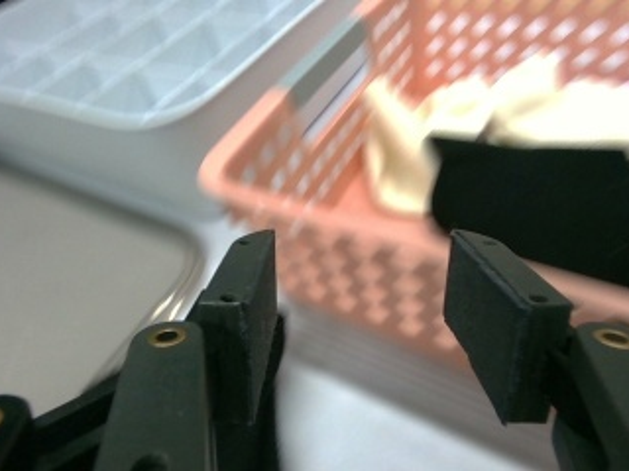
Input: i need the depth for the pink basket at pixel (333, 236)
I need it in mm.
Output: Its depth is about 146 millimetres.
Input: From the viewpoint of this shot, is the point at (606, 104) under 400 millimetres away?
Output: Yep.
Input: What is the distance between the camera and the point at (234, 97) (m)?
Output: About 0.227 metres from the camera.
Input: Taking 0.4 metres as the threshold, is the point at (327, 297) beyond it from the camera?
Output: Nope.
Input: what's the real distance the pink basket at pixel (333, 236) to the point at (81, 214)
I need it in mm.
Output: I'd say 222 millimetres.
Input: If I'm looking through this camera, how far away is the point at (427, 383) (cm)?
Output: 17.7 centimetres.
